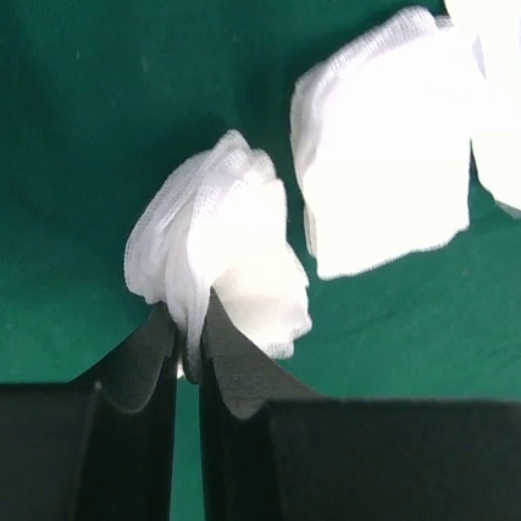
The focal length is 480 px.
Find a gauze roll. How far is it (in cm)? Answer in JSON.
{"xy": [210, 233], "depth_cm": 12.0}
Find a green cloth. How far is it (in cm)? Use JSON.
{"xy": [1, 90], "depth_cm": 10.7}
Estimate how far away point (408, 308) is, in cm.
19.6
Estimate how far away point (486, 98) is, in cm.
13.6
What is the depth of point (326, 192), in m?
0.127
